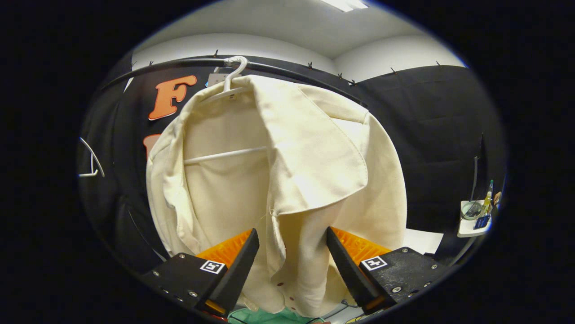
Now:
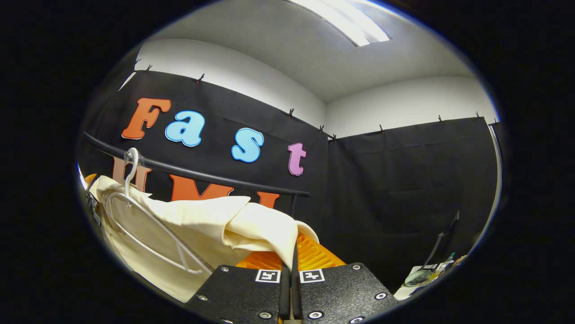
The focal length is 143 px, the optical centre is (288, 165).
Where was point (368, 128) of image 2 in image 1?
[380, 72]
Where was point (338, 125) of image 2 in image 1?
[352, 73]
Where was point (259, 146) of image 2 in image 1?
hidden
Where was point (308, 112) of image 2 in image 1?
[322, 66]
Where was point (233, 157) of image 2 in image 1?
hidden
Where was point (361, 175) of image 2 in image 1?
[390, 110]
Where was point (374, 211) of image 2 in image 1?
[411, 141]
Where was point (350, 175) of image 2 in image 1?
[380, 112]
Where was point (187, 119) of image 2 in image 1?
hidden
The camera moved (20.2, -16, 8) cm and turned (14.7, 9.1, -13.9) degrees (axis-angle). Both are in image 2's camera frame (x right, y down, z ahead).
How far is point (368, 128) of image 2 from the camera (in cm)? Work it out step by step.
In image 1: (380, 72)
Lens distortion: too large to triangulate
Depth by eye ~ 151.0 cm
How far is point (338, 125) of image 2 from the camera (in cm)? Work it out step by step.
In image 1: (352, 73)
Lens distortion: too large to triangulate
Depth by eye ~ 192.3 cm
